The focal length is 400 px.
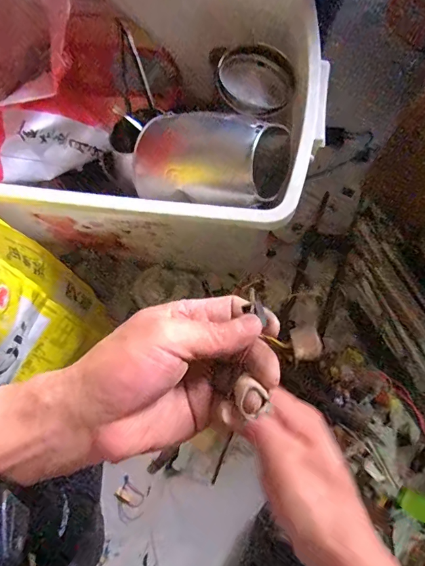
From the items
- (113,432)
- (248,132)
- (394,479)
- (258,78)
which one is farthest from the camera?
(394,479)

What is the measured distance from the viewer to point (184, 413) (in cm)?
24.8

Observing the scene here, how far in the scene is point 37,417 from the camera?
22.2cm

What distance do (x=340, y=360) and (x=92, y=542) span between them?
49.8cm

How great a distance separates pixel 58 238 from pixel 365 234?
1.769ft

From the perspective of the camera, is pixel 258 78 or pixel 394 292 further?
pixel 394 292

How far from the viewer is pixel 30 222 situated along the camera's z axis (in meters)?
0.579

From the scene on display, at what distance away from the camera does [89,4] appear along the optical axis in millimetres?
586

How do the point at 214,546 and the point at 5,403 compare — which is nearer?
the point at 5,403

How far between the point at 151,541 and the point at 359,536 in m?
0.524

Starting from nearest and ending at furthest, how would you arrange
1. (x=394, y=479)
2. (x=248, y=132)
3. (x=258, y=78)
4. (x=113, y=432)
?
(x=113, y=432)
(x=248, y=132)
(x=258, y=78)
(x=394, y=479)

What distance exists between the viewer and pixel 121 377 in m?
0.217

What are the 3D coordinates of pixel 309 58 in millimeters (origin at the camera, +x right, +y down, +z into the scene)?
(132, -304, 541)

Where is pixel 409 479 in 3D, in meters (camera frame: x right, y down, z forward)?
(0.322, 0.321, 0.654)

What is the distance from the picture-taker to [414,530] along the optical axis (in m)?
0.634

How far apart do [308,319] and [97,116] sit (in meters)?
0.513

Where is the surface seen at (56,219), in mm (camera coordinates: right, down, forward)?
(-223, -90, 569)

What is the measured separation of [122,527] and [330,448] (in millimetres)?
540

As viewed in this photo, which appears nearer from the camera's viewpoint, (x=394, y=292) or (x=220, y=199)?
(x=220, y=199)

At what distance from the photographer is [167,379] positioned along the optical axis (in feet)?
0.742

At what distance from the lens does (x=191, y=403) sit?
25.6 cm

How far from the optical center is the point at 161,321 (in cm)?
23.0

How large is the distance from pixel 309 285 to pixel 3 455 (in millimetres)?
604
